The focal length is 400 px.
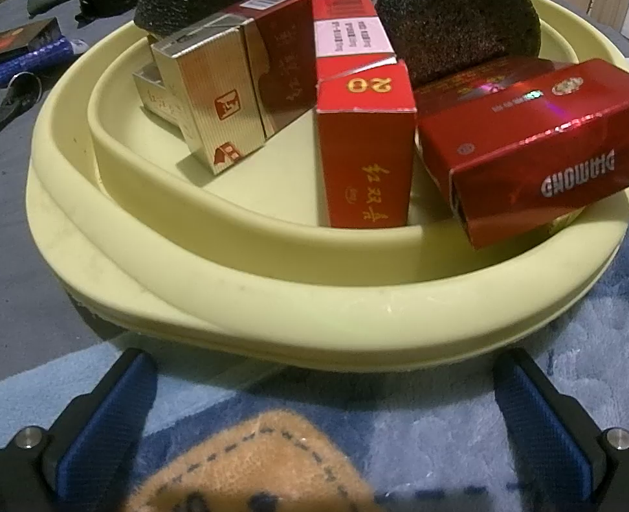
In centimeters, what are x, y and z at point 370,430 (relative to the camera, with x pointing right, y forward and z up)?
(1.5, 10.1, -4.8)

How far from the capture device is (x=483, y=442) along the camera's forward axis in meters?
0.10

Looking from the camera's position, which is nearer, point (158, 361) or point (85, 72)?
point (158, 361)

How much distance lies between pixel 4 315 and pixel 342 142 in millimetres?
138

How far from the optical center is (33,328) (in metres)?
0.12

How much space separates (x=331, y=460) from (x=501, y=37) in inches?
5.93

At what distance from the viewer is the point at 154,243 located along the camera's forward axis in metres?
0.08

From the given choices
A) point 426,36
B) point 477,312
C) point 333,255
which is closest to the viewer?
point 477,312

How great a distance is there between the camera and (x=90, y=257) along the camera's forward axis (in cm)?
8.7

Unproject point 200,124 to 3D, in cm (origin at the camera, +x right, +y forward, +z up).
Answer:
(-3.9, 12.7, 4.4)

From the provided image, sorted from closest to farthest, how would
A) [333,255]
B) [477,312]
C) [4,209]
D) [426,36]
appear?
[477,312]
[333,255]
[426,36]
[4,209]

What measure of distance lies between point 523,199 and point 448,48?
78mm

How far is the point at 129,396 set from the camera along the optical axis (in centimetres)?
9.2

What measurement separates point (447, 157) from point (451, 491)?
8.6 cm

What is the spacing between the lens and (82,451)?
0.07 metres

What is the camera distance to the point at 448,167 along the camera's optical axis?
2.82 inches

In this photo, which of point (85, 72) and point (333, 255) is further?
point (85, 72)

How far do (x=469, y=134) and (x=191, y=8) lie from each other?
4.59 inches

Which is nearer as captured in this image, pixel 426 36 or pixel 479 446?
pixel 479 446

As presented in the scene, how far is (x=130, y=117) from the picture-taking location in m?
0.16

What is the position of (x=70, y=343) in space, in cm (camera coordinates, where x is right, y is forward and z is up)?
(-8.3, 11.4, -3.0)

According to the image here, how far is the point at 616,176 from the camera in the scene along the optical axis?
7.0cm

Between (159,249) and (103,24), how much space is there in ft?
0.99
